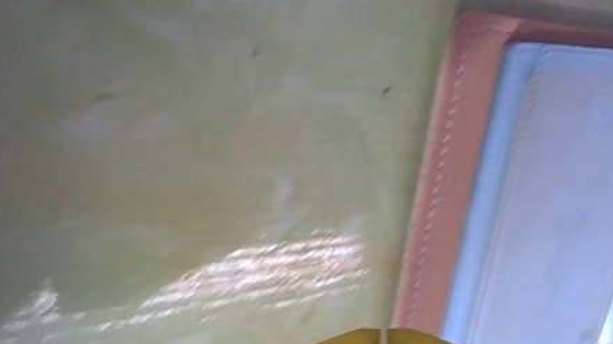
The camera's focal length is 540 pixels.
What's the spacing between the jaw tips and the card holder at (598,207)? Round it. 7 centimetres
